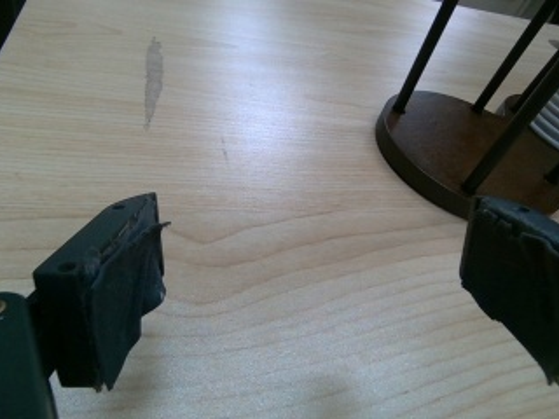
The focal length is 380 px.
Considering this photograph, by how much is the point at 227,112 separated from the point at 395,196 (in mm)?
96

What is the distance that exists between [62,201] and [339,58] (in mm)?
218

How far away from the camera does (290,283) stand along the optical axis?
138 millimetres

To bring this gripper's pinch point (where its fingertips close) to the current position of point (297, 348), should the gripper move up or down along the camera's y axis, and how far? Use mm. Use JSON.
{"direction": "down", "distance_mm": 37}

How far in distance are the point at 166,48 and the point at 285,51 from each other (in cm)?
8.2

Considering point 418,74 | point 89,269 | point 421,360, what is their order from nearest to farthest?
point 89,269, point 421,360, point 418,74

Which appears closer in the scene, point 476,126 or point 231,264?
point 231,264

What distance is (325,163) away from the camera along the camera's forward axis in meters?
0.19

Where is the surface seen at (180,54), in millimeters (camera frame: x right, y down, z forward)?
(-60, -94, 228)

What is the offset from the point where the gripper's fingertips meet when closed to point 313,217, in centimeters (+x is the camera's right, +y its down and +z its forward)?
(0.7, -0.4, 4.9)

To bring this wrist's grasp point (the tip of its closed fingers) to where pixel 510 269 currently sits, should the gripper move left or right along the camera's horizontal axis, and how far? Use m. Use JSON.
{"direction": "right", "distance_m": 0.041}

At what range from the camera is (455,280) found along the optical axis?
15.8 centimetres

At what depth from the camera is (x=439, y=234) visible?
175 millimetres

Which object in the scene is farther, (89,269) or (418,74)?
(418,74)

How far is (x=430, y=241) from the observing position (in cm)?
17.0

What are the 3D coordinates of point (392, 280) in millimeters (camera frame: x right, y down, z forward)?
(44, 28, 150)

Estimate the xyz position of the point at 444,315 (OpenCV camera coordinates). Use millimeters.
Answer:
(63, 40, 145)

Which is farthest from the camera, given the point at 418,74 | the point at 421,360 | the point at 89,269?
the point at 418,74

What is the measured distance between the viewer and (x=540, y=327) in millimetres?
74

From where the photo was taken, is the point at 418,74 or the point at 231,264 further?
the point at 418,74

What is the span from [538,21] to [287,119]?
0.484 feet

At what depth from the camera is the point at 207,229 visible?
0.476 ft

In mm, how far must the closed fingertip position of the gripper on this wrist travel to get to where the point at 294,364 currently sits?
41

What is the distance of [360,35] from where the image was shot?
0.32 meters

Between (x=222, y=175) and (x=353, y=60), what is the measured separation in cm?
17.2

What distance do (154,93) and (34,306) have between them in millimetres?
155

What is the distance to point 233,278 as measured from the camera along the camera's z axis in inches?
5.26
